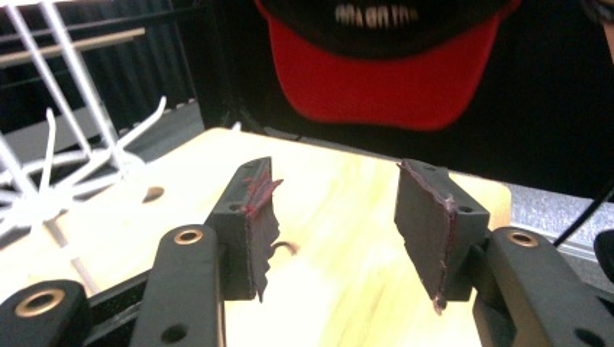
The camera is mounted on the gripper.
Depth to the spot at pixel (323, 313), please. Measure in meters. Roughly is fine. 0.31m
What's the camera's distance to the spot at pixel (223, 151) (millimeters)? 624mm
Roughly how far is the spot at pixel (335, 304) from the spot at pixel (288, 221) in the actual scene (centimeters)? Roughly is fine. 14cm
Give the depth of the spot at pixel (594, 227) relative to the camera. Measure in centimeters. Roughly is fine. 110cm
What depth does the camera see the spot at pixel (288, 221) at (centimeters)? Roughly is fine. 43cm
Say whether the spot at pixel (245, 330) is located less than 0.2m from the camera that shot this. no
